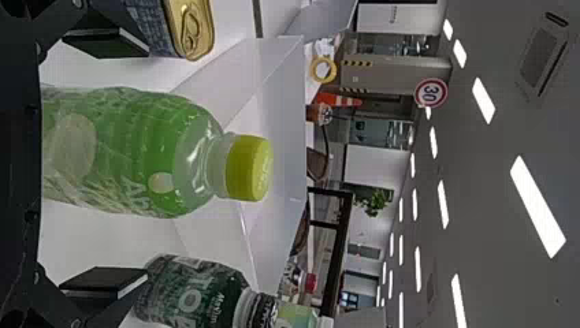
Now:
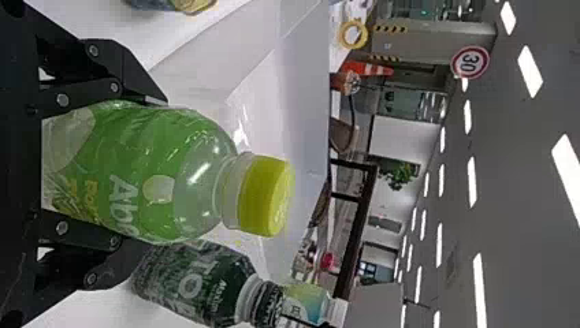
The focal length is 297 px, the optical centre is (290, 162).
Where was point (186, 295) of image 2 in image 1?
[186, 309]
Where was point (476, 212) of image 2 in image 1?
[450, 232]
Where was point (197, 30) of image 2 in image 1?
[191, 71]
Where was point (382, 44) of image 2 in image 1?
[350, 77]
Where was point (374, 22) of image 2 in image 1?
[341, 57]
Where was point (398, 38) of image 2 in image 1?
[365, 72]
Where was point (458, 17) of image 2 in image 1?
[417, 52]
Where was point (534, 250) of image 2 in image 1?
[505, 267]
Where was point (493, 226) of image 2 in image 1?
[466, 246]
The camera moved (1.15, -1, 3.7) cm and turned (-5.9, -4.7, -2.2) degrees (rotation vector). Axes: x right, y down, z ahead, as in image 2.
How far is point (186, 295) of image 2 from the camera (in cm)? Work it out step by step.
Match in image 1: (186, 309)
Lens distortion: small
Without the rotation = (186, 309) rotated by (5.9, 4.7, 2.2) degrees = (212, 266)
Parallax in y = 266 − 295 = -29 px
Pixels from centre = 266 − 162 = 104 px
Depth = (focal length × move down − pixels from centre × move ahead) / parallax = (297 × (-1) − 104 × 3.7) / (-29) = (-297 − 384.8) / (-29) = -681.8 / (-29) = 23.5 cm
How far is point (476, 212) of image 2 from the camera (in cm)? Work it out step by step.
Match in image 1: (450, 232)
Lens distortion: small
Without the rotation = (450, 232) rotated by (5.9, 4.7, 2.2) degrees = (477, 210)
Parallax in y = 210 − 212 = -2 px, too small to triangulate
Depth by eye ≈ 541.0 cm
